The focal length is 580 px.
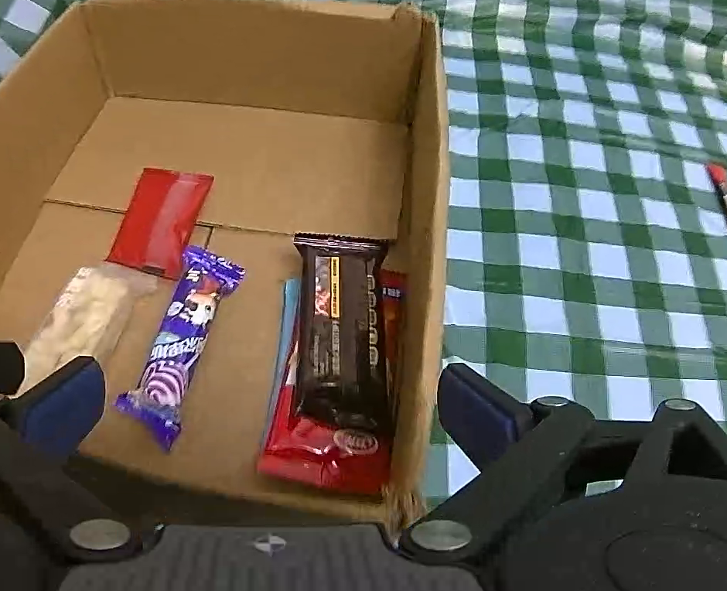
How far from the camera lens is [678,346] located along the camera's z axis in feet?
1.208

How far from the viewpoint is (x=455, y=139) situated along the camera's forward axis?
48.3cm

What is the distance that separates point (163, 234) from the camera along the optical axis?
13.98 inches

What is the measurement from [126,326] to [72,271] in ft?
0.213

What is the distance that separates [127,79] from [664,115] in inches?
20.36

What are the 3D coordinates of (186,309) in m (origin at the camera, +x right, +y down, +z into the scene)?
(-0.097, 0.009, 0.309)

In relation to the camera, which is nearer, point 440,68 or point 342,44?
point 440,68

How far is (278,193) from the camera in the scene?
15.64 inches

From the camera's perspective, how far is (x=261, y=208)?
0.388 m

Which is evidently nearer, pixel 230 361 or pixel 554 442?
pixel 554 442

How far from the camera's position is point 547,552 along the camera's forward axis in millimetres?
58

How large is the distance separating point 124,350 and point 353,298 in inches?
5.30

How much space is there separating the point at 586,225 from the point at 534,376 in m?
0.146

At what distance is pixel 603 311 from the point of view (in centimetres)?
38.5

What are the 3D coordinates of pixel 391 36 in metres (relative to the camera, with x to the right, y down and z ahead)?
(0.024, -0.183, 0.385)

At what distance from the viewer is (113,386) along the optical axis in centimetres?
29.8
